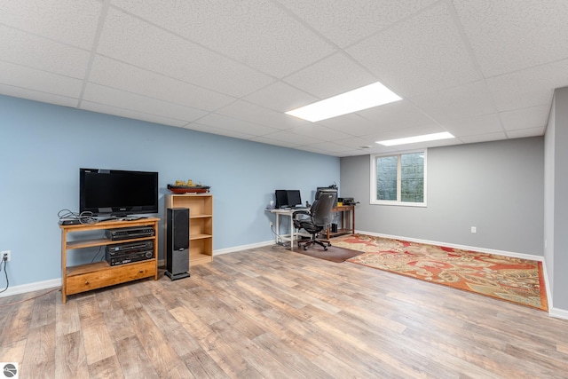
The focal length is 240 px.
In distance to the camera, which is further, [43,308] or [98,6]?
[43,308]

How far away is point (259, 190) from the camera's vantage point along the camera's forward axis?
16.6ft

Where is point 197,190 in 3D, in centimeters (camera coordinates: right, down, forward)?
(-137, 1, 384)

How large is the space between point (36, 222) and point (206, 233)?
2065 mm

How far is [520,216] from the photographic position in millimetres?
4383

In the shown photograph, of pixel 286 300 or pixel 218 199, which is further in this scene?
pixel 218 199

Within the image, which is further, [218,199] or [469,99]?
[218,199]

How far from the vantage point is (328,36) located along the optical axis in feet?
5.16

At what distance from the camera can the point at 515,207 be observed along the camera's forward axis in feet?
14.6

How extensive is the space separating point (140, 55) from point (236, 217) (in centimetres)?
323

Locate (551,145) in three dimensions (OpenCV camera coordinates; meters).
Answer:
(2.91, -0.48, 2.64)

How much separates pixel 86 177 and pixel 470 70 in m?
4.11

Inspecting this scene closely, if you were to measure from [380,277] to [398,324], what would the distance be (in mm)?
1199

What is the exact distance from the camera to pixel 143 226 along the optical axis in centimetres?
312

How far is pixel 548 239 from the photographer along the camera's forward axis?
9.72 feet

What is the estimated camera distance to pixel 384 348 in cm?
183

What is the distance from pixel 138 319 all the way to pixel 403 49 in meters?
3.12

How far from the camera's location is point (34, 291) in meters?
2.79

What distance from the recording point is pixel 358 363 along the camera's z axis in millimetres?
1672

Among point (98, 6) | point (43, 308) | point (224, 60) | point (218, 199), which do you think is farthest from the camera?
point (218, 199)

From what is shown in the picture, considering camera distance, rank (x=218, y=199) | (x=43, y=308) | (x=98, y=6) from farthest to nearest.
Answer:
(x=218, y=199) > (x=43, y=308) > (x=98, y=6)

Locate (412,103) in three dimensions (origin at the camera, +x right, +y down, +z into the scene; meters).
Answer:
(1.44, -0.97, 2.72)

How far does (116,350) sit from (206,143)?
3.17 meters
